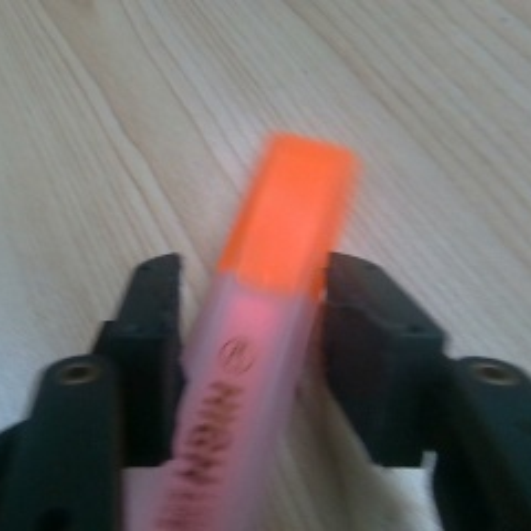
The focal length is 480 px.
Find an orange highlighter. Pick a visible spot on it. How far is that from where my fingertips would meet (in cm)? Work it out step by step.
Where the fingertips would meet: pixel (249, 293), depth ≈ 11.2 cm
Orange highlighter: pixel (248, 337), depth ≈ 8.5 cm
Forward = object depth − fingertip depth = 8.5 − 11.2 = -2.7 cm
Right of the fingertips ≈ -0.2 cm
Down from the fingertips ≈ 0.6 cm
Distance = √(forward² + right² + down²) = √((-2.7)² + (-0.2)² + 0.6²) = 2.8 cm
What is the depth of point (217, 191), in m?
0.13
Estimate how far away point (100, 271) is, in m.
0.12
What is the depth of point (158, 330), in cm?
7.0
